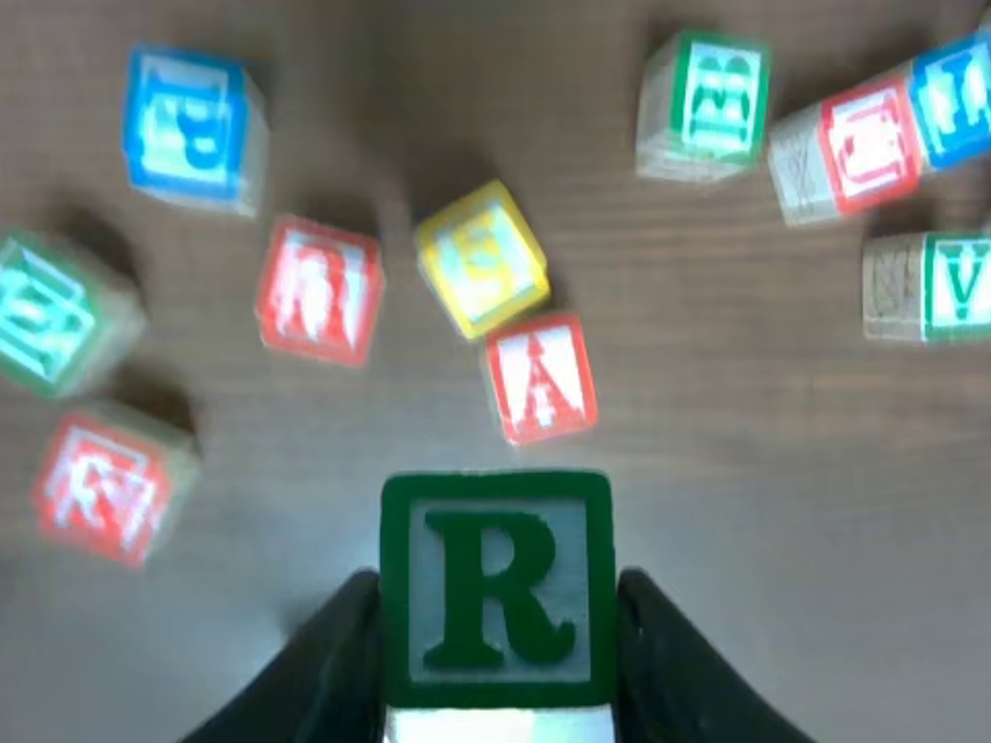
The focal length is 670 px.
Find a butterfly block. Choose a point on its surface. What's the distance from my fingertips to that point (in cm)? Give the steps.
Where the fingertips would meet: pixel (481, 609), depth: about 9.5 cm
Butterfly block: pixel (50, 310), depth: about 18.2 cm
Ahead = object depth - fingertip depth = 18.2 - 9.5 = 8.7 cm
Right of the fingertips: about -11.9 cm
Down from the fingertips: about -5.1 cm
Distance = sqrt(ahead^2 + right^2 + down^2) = sqrt(8.7^2 + (-11.9)^2 + (-5.1)^2) = 15.6 cm
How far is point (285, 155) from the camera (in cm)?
21.6
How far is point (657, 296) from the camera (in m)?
0.237
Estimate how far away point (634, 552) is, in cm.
24.5
